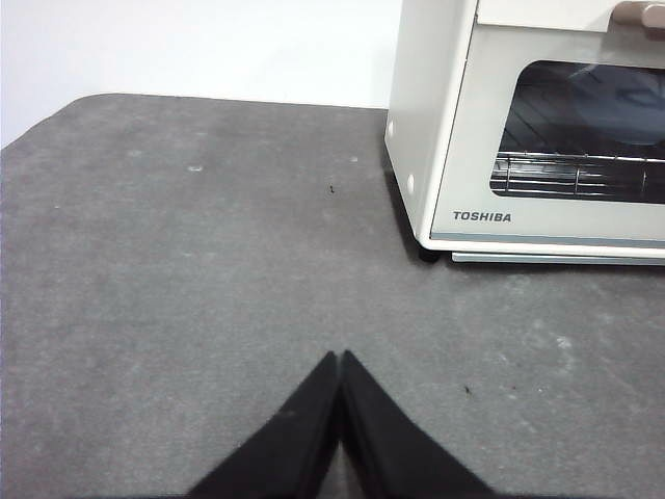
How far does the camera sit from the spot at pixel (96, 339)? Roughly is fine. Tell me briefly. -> Maybe 0.28m.
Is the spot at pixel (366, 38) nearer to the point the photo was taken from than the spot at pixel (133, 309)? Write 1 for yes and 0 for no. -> 0
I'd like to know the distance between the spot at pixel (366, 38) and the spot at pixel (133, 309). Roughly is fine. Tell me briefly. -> Approximately 0.50m.
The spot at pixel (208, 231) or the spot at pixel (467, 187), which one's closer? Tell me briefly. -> the spot at pixel (467, 187)
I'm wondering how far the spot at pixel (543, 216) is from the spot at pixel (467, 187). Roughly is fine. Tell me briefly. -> Best guess: 0.06m.
